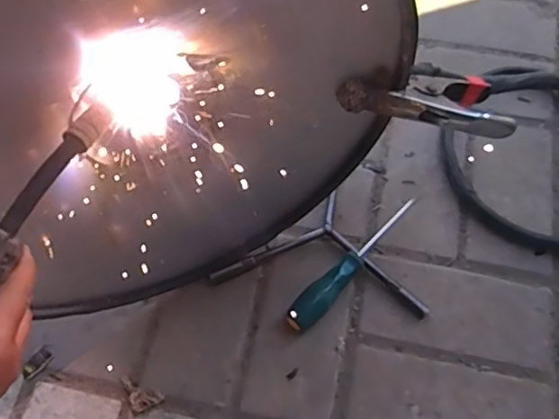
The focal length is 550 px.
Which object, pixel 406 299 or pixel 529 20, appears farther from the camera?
pixel 529 20

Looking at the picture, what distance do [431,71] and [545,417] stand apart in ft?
1.097

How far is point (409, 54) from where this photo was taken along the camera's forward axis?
0.433 meters

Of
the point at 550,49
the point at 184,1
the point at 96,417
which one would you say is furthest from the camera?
the point at 550,49

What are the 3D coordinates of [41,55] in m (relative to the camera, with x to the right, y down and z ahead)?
(-0.141, -0.092, 0.329)

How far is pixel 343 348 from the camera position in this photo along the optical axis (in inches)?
21.47

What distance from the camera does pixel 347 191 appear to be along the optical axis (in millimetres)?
622

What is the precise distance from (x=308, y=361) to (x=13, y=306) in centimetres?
29.6

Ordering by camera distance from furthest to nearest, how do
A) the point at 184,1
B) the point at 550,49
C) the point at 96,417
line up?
the point at 550,49 → the point at 96,417 → the point at 184,1

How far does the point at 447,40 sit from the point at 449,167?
0.197 meters

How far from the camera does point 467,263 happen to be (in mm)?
583

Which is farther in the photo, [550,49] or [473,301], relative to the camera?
[550,49]

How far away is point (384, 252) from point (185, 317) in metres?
0.219

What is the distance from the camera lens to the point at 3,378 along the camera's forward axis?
31.8 cm

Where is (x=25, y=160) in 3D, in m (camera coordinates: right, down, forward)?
(-0.167, -0.032, 0.364)

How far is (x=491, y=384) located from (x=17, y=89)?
473 mm

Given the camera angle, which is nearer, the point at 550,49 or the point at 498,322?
the point at 498,322

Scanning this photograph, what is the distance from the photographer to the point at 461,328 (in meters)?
0.549

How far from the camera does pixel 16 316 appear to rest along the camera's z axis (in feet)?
1.066

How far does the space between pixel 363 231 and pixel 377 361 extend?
140mm

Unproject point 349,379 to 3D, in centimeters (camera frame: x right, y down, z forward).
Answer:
(6.8, 16.4, 53.2)

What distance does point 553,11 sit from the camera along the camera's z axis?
734 millimetres

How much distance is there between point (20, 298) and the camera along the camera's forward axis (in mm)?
334
